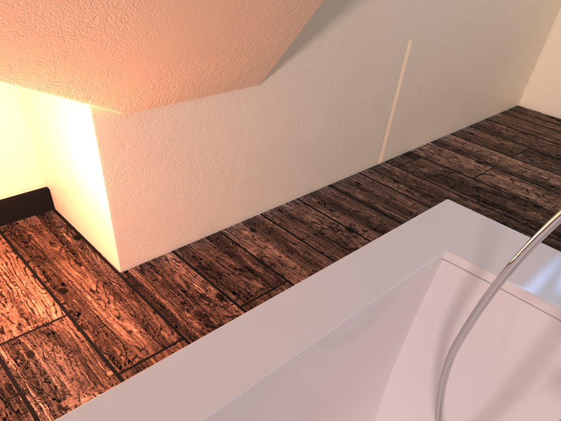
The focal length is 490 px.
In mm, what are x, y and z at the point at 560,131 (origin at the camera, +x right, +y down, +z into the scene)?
(1754, -617, 3038)

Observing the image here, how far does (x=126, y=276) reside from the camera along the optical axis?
1.64 metres

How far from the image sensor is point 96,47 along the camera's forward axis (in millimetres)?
1010

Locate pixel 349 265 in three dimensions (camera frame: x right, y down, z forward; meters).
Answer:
(0.10, 0.05, 0.69)

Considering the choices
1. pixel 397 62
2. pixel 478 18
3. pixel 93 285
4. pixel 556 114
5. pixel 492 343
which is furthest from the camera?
pixel 556 114

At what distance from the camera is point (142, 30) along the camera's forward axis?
1.04 metres

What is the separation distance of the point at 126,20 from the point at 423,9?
1493 millimetres

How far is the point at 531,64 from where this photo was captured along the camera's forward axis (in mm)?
3172

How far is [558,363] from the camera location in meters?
0.66

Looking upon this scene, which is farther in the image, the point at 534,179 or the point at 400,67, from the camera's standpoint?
the point at 534,179

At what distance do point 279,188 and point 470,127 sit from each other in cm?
160

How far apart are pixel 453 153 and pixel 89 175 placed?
1.94m

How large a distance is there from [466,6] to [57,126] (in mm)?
1878

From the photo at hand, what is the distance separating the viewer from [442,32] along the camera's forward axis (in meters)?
2.24

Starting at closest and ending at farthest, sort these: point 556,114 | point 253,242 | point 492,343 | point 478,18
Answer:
point 492,343, point 253,242, point 478,18, point 556,114

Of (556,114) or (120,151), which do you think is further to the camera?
(556,114)

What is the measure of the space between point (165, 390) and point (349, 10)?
1612 millimetres

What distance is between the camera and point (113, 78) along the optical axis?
1.15 m

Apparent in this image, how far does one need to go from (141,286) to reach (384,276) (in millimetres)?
1117

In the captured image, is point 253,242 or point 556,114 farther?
point 556,114

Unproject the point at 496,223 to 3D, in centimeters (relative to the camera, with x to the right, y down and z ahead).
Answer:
(36, -1, 81)

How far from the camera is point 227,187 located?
5.86 feet

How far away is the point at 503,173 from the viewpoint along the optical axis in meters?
2.49
